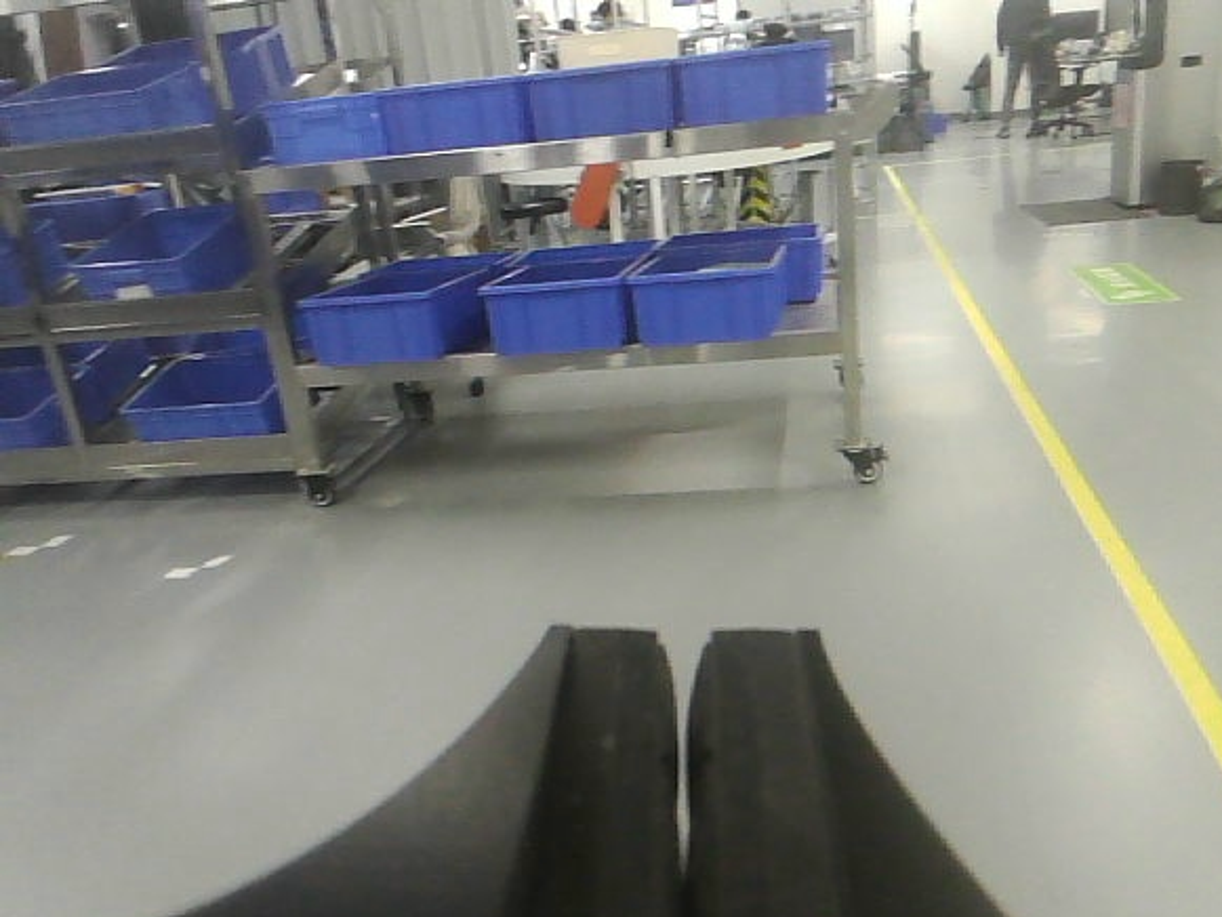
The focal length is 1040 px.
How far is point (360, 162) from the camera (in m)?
2.333
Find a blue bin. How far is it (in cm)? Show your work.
Position in the image: (779, 83)
Edges: (678, 91), (826, 77)
Size in pixels = sqrt((826 - 678)**2 + (91 - 77)**2) = 149 px
Actual size ~ 31.3 cm
Distance = focal length * actual size / size in pixels = 1040 * 31.3 / 149 = 218.5 cm
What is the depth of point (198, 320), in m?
2.531
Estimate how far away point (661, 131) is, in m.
2.231
